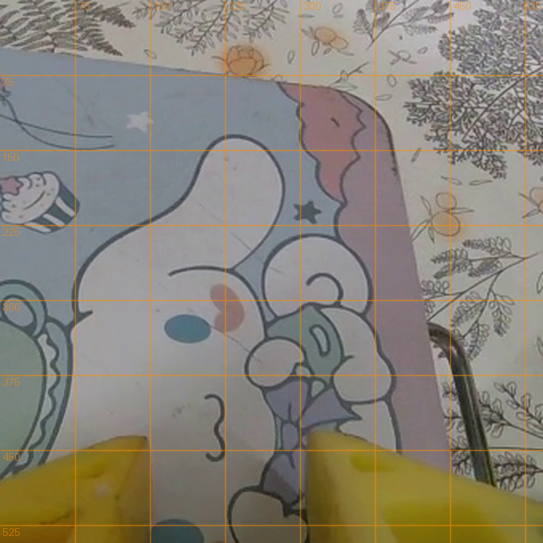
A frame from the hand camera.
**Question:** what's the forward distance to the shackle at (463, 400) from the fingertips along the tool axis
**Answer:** Still 77 millimeters.

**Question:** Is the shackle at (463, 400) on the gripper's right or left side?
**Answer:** Easy: right.

